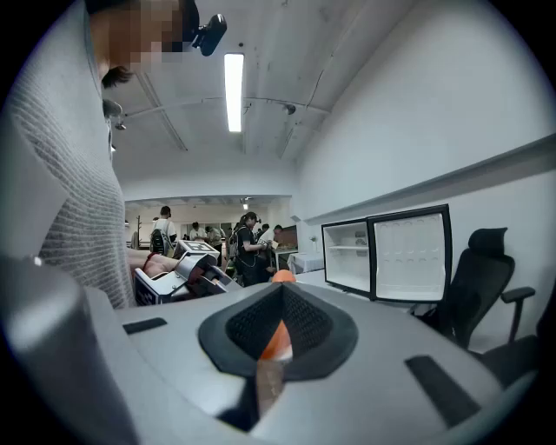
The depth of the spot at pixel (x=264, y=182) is 3.18 m.
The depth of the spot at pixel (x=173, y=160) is 2.61 m.
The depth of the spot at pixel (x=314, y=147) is 2.44 m.
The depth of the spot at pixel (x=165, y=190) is 2.54 m.
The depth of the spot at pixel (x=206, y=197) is 2.89 m.
